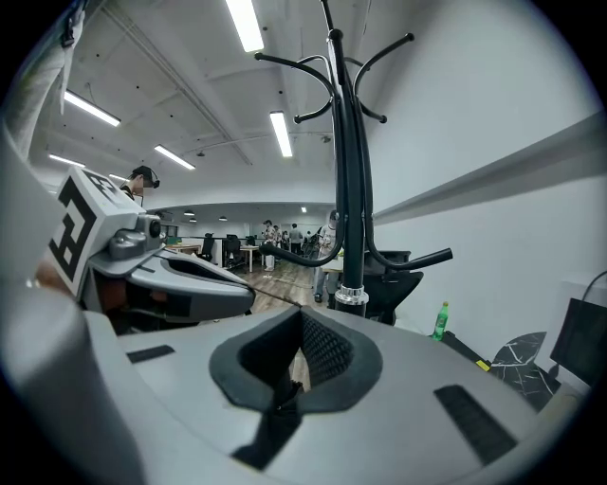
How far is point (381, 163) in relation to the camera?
1.721 metres

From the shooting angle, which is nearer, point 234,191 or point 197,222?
point 234,191

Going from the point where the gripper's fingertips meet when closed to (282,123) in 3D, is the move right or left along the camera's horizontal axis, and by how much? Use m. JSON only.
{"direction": "left", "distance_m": 0.323}

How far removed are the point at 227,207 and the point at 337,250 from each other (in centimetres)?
520.4

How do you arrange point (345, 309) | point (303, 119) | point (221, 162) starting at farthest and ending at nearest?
point (221, 162) → point (303, 119) → point (345, 309)

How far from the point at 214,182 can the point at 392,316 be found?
510.6cm

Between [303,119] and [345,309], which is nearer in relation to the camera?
[345,309]

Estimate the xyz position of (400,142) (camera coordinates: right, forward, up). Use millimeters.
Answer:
(1057, 1213, 1028)

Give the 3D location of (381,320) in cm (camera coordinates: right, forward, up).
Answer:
(56.4, 87.2, -60.5)

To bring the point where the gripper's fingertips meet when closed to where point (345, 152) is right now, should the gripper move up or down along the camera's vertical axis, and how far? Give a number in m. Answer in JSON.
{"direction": "up", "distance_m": 0.193}

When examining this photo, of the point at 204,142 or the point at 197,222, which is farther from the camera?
the point at 197,222

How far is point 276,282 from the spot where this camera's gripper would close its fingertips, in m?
3.427

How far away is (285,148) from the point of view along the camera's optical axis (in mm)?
2543

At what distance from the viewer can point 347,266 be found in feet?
0.700

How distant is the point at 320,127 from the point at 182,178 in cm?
460.8

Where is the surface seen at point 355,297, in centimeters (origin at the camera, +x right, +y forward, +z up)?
(7.9, 20.2, -9.3)

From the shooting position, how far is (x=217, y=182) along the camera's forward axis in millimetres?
3900

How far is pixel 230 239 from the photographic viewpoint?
148.62 inches

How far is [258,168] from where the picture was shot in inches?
154.33

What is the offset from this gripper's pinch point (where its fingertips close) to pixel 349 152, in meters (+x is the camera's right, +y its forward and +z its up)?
(0.084, 0.105, 0.194)

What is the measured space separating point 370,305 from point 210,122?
3.945 metres

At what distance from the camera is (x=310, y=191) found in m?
3.971

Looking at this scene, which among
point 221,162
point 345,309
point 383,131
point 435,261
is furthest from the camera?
point 221,162

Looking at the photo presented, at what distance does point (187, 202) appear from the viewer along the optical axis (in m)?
3.860

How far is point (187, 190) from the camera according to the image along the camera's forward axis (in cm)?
382.9

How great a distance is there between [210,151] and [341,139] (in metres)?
4.557

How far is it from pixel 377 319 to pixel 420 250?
2.734 feet
